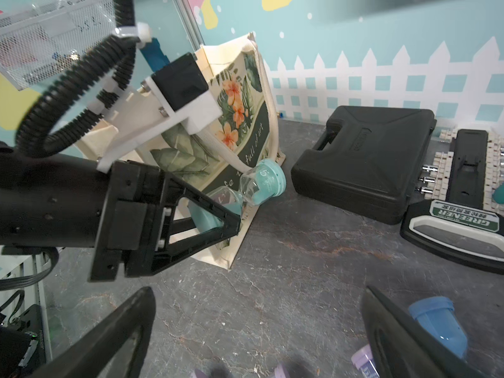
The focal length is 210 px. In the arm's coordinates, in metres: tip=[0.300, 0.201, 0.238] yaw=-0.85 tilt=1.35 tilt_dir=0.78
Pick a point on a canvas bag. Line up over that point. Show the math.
Canvas bag: pixel (242, 131)
Spot straight below the gripper: below the picture
Gap right in the picture ≈ -0.041 m
Gap up in the picture ≈ 0.265 m
Picture right, in the arm's axes = (cos(yaw), sin(yaw)) = (cos(-0.85), sin(-0.85)) = (0.660, -0.751)
Picture up, in the arm's axes = (-sin(yaw), cos(yaw)) = (0.751, 0.660)
Move = gap right * picture right + gap up * picture up = -0.041 * (0.660, -0.751) + 0.265 * (0.751, 0.660) = (0.172, 0.206) m
New position = tip + move = (0.300, 0.201) + (0.172, 0.206) = (0.472, 0.407) m
Length of the move = sqrt(0.172^2 + 0.206^2) = 0.268 m
Lined up to begin with (within 0.02 m)? 0.268 >= 0.02, so no
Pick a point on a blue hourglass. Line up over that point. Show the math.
Blue hourglass: pixel (438, 323)
Spot straight below the gripper: below the picture
Gap right in the picture ≈ 0.136 m
Gap up in the picture ≈ 0.041 m
Picture right, in the arm's axes = (cos(yaw), sin(yaw)) = (cos(-0.85), sin(-0.85)) = (0.660, -0.751)
Picture up, in the arm's axes = (-sin(yaw), cos(yaw)) = (0.751, 0.660)
Move = gap right * picture right + gap up * picture up = 0.136 * (0.660, -0.751) + 0.041 * (0.751, 0.660) = (0.121, -0.075) m
New position = tip + move = (0.300, 0.201) + (0.121, -0.075) = (0.421, 0.126) m
Length of the move = sqrt(0.121^2 + (-0.075)^2) = 0.142 m
Lined up to begin with (within 0.02 m)? 0.142 >= 0.02, so no
